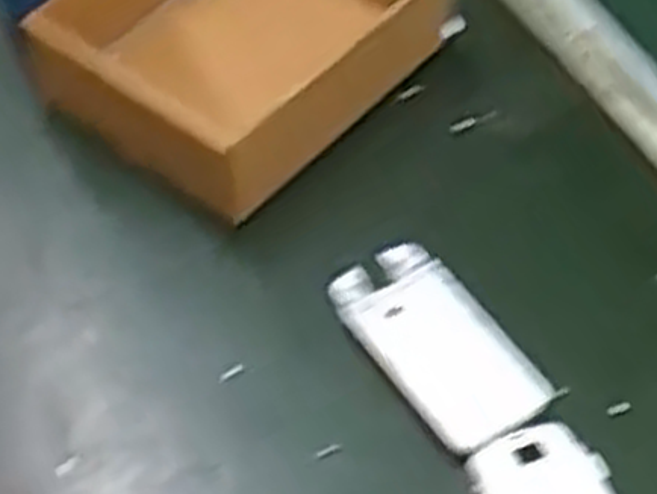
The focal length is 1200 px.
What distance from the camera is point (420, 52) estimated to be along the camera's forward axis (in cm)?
59.2

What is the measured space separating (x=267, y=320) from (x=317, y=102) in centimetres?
10.3

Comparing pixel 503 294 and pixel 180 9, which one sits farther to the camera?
pixel 180 9

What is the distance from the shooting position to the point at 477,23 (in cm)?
63.1

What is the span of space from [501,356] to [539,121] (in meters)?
0.149

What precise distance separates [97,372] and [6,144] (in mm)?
135

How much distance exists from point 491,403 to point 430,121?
0.553 feet

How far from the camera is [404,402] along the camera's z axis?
19.25 inches

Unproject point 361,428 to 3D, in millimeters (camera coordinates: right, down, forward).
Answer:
(13, 73, 486)

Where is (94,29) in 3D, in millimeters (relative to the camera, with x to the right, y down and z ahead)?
(-117, -109, 603)

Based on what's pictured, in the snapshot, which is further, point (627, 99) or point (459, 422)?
point (627, 99)

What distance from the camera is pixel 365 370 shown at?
0.500 m

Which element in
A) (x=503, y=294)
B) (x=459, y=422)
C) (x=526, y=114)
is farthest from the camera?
(x=526, y=114)

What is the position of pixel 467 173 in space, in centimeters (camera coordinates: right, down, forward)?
(6.5, -3.4, 57.4)

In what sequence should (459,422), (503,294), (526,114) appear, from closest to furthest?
(459,422)
(503,294)
(526,114)

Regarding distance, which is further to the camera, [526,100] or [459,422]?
[526,100]

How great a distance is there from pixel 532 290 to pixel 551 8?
0.197 meters

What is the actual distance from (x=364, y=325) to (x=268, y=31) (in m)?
0.208

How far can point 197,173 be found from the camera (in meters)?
0.535

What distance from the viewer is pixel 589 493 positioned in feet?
1.522

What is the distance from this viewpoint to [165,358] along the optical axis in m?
0.506

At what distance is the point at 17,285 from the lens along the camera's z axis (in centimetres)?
52.5

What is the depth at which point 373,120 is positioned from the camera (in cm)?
59.6
